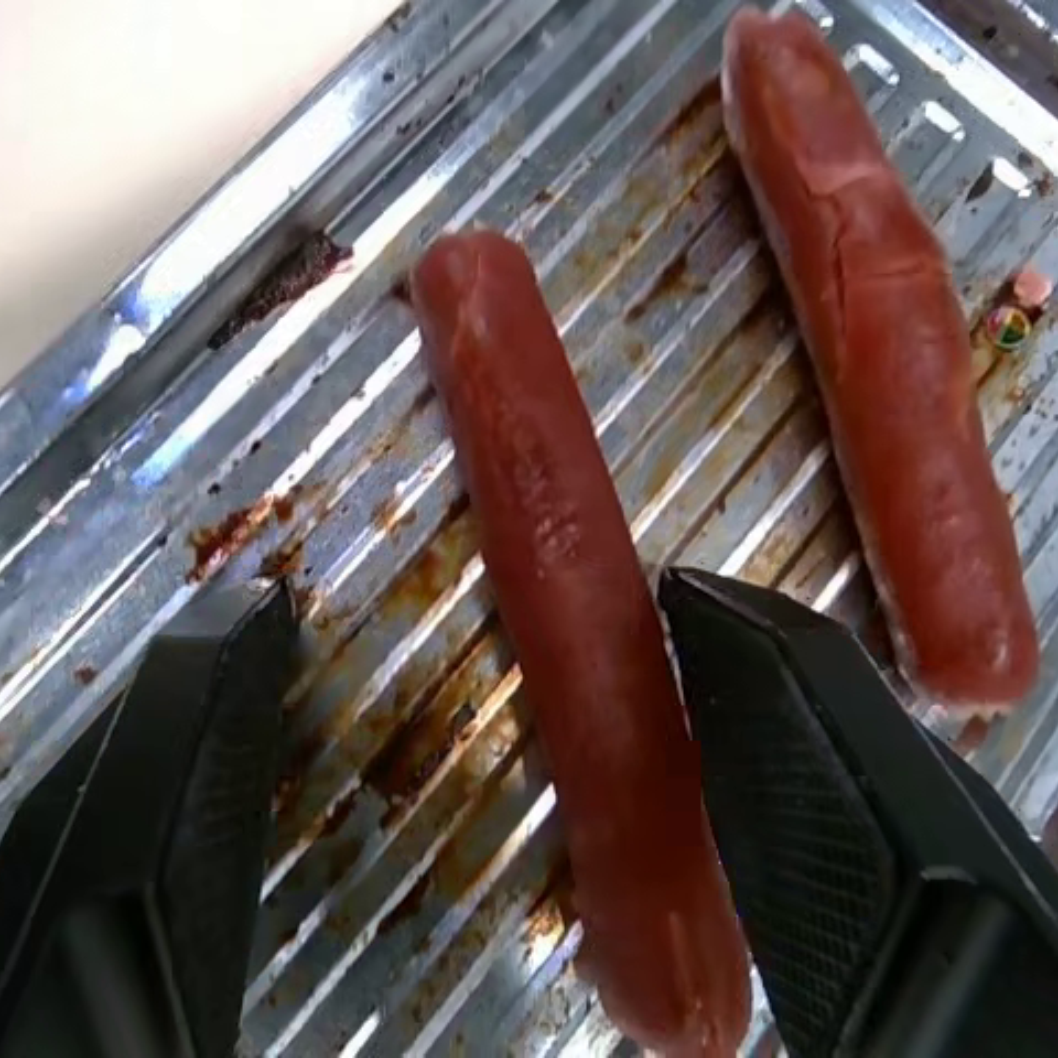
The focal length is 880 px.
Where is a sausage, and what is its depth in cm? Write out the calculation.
Pixel: (565, 642)
Edge pixels: (519, 663), (663, 627)
Span in the image = sqrt((663 - 519)^2 + (663 - 627)^2) = 148 px
True span: about 1.8 cm
Distance from the camera = focal length * true span / span in the image = 880 * 1.8 / 148 = 10.7 cm
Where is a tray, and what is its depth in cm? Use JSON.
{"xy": [14, 554], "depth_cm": 10.4}
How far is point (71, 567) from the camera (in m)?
0.10
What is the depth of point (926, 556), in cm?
10.3
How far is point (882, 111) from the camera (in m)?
0.13
